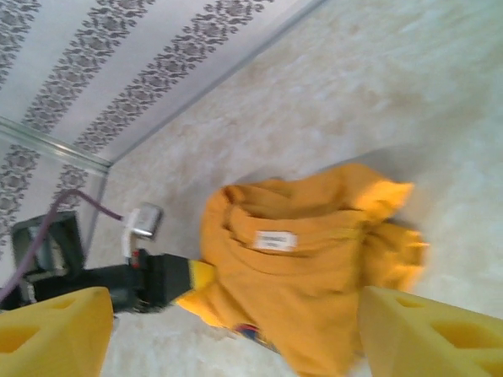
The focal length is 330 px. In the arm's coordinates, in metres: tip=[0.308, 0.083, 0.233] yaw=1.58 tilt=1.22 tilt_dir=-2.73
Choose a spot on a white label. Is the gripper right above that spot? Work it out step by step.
White label: pixel (269, 239)
Spot straight below the gripper: (475, 356)
Error right in the image: about -0.119 m
Error up in the image: about 0.104 m
Image right, in the arm's axes = (cos(yaw), sin(yaw)) = (cos(1.58), sin(1.58)) = (-0.009, 1.000)
Image up, in the arm's axes = (-sin(yaw), cos(yaw)) = (-1.000, -0.009)
Move = error right * image right + error up * image up = -0.119 * (-0.009, 1.000) + 0.104 * (-1.000, -0.009) = (-0.103, -0.120) m
New position = tip + move = (0.308, 0.083) + (-0.103, -0.120) = (0.205, -0.037) m
Distance to move = sqrt((-0.103)^2 + (-0.120)^2) = 0.158 m
Lined up (within 0.02 m)? 0.158 >= 0.02, so no
